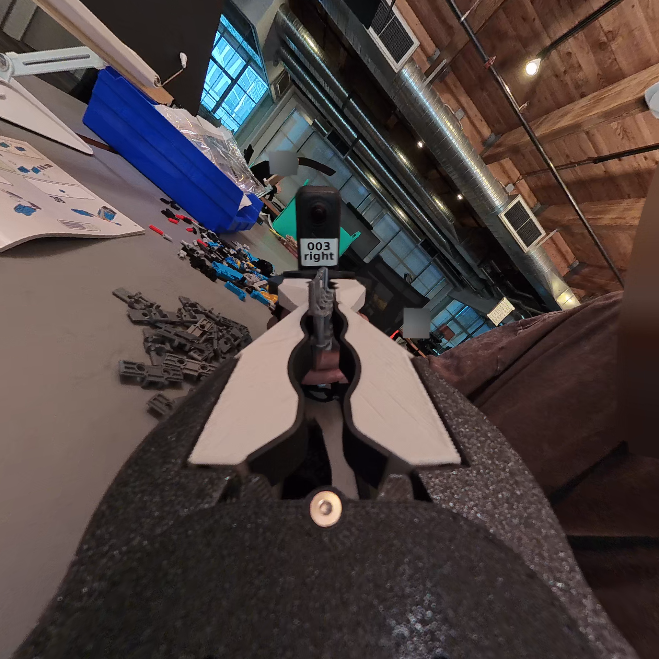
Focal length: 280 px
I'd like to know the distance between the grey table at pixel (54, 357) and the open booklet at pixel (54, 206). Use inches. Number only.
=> 6.5
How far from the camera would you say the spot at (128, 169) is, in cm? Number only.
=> 46.3
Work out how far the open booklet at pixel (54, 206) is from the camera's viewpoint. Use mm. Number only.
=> 229
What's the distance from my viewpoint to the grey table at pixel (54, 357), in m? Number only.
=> 0.146
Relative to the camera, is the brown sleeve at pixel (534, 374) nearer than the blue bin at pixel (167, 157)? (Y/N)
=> Y
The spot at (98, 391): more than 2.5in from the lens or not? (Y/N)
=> Y
